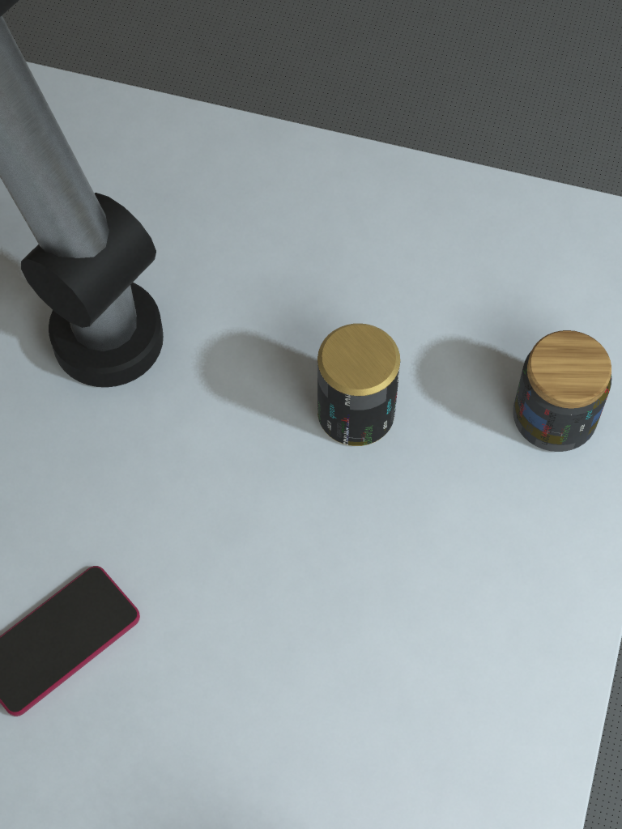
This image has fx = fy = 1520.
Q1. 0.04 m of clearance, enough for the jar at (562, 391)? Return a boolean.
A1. false

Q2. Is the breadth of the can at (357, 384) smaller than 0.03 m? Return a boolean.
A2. false

